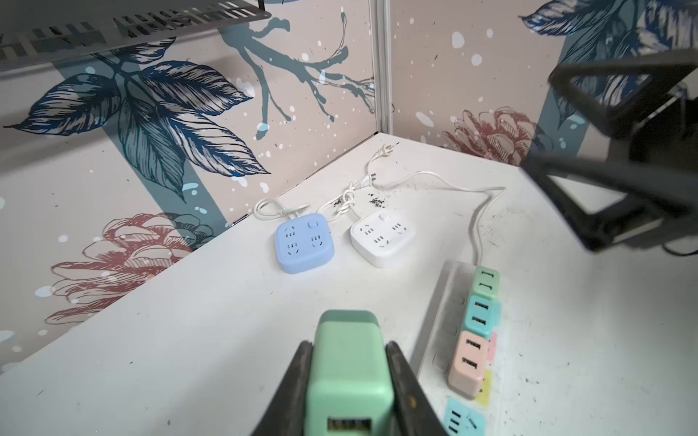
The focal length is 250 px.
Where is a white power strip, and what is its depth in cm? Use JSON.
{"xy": [381, 233], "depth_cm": 42.6}
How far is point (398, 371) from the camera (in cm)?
7.5
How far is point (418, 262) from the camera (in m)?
0.408
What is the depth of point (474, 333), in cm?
24.6
